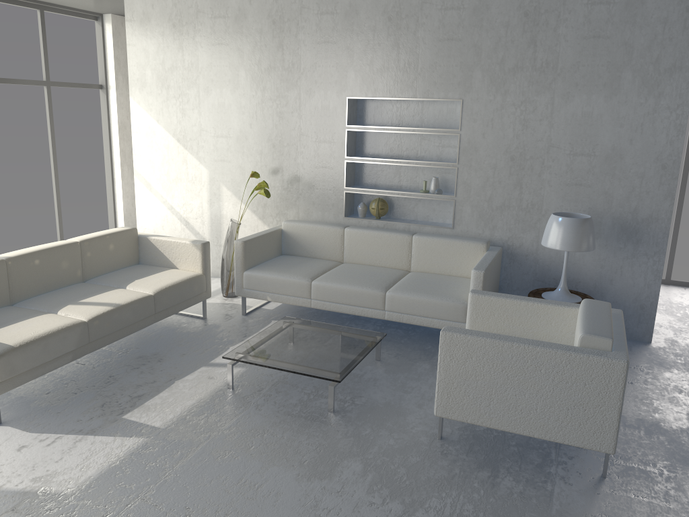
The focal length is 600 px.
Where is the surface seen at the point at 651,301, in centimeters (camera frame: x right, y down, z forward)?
(219, 30, 425)

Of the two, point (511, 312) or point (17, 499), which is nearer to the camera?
point (17, 499)

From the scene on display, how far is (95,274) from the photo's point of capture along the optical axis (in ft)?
13.9

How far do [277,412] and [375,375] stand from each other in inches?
28.9

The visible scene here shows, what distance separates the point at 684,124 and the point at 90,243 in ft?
13.4

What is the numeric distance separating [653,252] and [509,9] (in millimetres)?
1984

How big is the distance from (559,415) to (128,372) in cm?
245

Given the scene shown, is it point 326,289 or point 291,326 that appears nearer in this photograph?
point 291,326

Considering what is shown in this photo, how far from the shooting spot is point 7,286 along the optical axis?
11.8 feet

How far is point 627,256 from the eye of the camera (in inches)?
167

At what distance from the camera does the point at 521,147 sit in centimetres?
437

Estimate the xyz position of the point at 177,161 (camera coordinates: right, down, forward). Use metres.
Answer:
(-1.55, -0.90, 5.55)

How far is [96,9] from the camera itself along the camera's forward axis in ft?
20.1

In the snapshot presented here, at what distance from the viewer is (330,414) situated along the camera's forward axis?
317cm

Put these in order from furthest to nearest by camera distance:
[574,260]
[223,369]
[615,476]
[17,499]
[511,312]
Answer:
[574,260] → [223,369] → [511,312] → [615,476] → [17,499]

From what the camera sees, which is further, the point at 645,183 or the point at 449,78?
the point at 449,78

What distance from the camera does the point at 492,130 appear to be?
14.5ft

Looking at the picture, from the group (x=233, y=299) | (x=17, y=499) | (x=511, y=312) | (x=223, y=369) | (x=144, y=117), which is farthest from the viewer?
(x=144, y=117)

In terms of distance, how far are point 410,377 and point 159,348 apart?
65.7 inches

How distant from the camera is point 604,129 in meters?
4.13

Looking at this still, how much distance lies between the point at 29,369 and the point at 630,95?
4048 millimetres

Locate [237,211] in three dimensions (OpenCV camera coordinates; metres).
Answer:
(-0.97, -0.42, 5.42)

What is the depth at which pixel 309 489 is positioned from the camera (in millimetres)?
2535
